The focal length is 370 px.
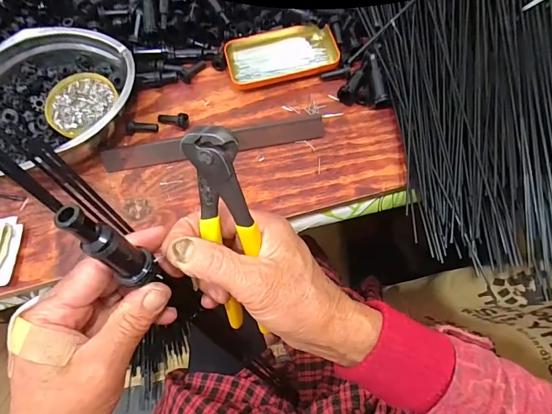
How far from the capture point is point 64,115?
0.460 m

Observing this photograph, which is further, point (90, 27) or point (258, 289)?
point (90, 27)

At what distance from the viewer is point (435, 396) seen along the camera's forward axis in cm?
24.6

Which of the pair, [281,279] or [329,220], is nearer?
[281,279]

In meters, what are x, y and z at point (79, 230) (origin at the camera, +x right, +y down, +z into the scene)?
(-0.093, 0.011, 0.178)

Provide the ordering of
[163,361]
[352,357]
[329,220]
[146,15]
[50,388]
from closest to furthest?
[50,388] → [352,357] → [329,220] → [146,15] → [163,361]

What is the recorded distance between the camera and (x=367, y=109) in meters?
0.474

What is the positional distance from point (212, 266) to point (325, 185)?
241 millimetres

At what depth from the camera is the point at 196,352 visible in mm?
581

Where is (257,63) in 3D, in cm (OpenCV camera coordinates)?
(-2.5, -19.6, 51.3)

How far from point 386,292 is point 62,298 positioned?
793 millimetres

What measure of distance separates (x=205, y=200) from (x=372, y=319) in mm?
131

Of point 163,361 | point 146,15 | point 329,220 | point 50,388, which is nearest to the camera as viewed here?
point 50,388

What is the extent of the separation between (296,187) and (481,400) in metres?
0.269

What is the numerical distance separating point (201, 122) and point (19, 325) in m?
0.332

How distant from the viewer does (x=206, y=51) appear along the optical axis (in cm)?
51.9

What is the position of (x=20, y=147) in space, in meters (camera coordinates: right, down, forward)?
(-0.311, -0.072, 0.460)

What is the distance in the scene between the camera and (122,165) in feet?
1.502

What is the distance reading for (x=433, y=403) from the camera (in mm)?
250

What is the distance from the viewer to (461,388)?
0.242 meters

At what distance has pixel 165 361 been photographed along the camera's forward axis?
43.87 inches

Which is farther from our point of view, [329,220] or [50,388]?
[329,220]

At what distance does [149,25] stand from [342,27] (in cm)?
25.9
